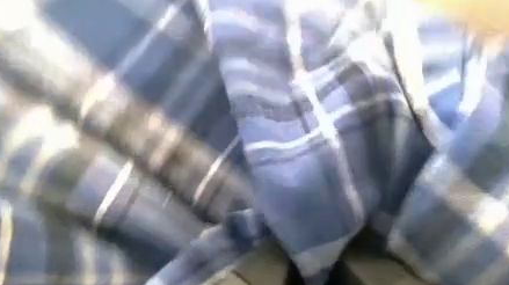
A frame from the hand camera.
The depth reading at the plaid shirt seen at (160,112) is 111 mm.
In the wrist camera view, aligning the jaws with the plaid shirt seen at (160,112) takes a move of 42 mm left and 35 mm up.
